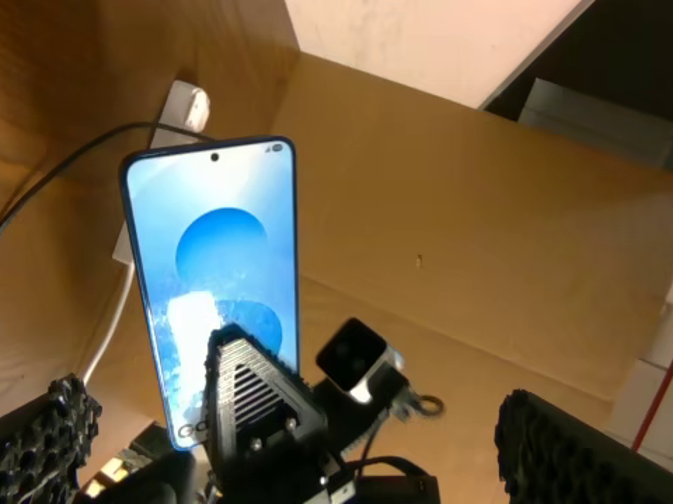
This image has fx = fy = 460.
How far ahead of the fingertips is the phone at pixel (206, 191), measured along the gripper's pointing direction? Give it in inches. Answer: 4.3
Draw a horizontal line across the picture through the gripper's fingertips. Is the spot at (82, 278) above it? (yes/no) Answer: Yes.
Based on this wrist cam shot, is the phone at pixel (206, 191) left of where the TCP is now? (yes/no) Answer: Yes.
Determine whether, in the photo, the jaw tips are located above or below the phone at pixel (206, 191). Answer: Below.
